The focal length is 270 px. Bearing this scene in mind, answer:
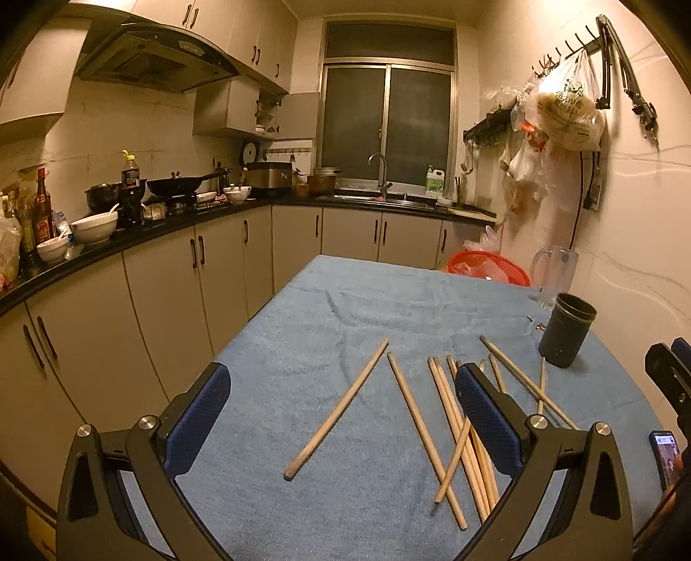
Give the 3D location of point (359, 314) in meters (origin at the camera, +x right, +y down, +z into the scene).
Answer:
(0.025, 0.044, 0.428)

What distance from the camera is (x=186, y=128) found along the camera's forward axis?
1.251m

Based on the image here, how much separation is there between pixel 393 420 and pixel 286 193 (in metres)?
1.685

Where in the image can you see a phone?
[665, 458]

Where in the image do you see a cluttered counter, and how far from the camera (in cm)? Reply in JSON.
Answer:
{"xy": [129, 232], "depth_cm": 65.1}

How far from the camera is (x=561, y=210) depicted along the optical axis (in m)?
0.688

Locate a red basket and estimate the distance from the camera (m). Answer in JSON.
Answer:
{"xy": [489, 266], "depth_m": 0.843}

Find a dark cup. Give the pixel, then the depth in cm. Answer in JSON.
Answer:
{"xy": [566, 329], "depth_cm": 29.1}

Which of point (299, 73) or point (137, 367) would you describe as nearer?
point (137, 367)

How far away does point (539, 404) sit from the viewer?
236 millimetres

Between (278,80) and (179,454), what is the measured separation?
2264 millimetres

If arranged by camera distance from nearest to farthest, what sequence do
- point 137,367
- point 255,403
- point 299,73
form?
point 255,403 < point 137,367 < point 299,73

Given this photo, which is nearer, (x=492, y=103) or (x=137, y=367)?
(x=137, y=367)

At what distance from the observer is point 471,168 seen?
167.0cm

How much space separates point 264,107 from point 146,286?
5.968 ft

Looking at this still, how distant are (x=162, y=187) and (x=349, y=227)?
1097 mm

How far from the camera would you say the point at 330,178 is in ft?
6.080

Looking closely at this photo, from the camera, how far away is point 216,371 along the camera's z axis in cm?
9.4

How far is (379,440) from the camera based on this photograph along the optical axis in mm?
213

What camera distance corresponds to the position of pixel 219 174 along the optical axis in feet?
3.528

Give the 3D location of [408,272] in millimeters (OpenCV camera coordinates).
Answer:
(158, -37, 638)

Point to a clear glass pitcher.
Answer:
[554,276]

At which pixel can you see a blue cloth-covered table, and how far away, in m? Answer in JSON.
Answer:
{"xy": [345, 311], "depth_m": 0.435}
